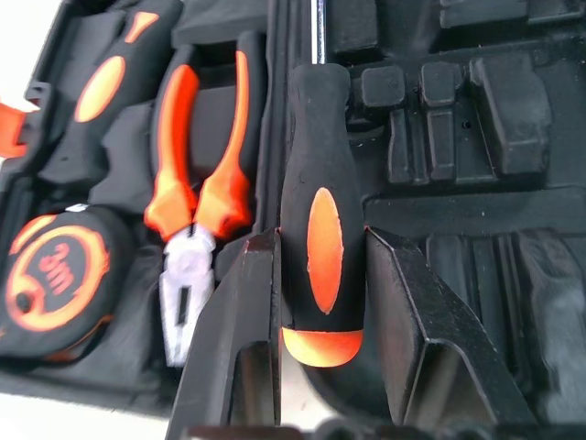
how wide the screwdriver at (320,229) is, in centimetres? approximately 2.0 centimetres
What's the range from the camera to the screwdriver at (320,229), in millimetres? approximately 85 millimetres
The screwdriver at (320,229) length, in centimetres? approximately 8.0 centimetres
